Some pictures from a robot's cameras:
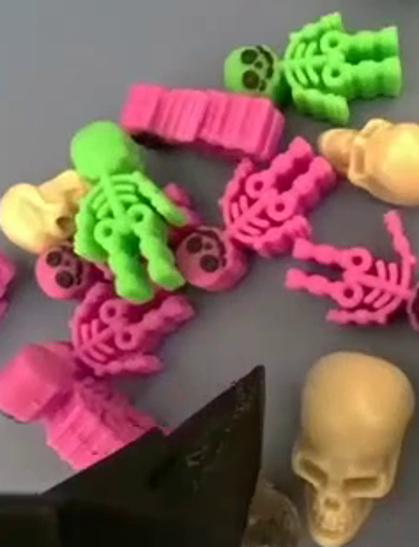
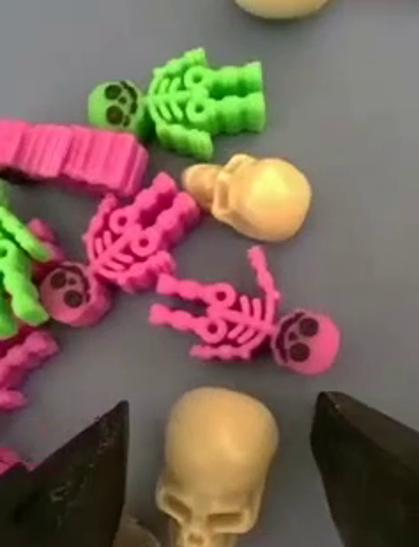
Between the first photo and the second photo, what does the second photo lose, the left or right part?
Left
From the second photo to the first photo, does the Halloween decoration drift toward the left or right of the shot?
Right
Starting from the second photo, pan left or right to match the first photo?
Left
